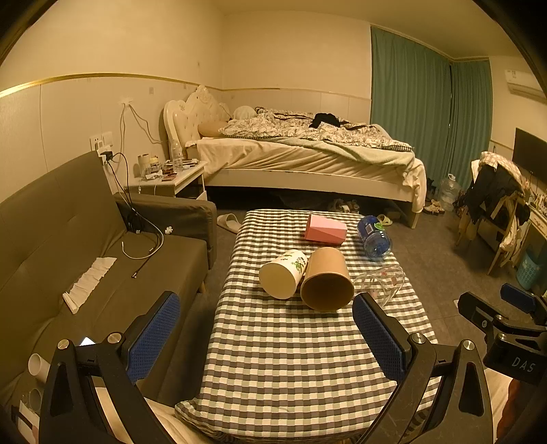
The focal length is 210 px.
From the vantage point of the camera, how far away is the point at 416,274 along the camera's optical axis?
1.094 m

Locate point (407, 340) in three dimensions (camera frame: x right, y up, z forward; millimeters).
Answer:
(58, -43, 63)

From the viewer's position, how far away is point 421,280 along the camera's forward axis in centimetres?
104.5

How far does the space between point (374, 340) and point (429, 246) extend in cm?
182.9

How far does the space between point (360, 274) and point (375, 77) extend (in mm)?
3174

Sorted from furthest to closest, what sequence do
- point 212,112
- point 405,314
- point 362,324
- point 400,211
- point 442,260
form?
1. point 212,112
2. point 400,211
3. point 442,260
4. point 405,314
5. point 362,324

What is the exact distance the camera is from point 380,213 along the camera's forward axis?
1.693m

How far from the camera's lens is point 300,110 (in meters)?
2.498

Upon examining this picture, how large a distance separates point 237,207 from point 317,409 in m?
1.668

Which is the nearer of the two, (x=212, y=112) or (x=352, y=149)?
(x=352, y=149)

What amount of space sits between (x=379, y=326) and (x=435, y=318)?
120.0 centimetres

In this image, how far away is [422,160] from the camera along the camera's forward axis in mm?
2559

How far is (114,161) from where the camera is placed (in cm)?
93.0

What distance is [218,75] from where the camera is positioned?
2.179m

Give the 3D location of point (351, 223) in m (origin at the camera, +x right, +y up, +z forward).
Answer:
(0.256, 0.031, 0.594)

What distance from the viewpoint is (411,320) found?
0.985 ft

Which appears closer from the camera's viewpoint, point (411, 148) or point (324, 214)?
point (324, 214)

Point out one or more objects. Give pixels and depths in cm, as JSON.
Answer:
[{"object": "checked table", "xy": [294, 355], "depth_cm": 27.1}, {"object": "white printed paper cup", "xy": [283, 278], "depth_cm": 34.2}, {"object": "grey sofa", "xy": [85, 260], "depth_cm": 64.8}, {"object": "bed", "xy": [308, 161], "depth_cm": 142.8}, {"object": "pink box", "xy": [325, 229], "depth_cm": 48.0}, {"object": "brown paper cup", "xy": [327, 283], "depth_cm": 36.7}]
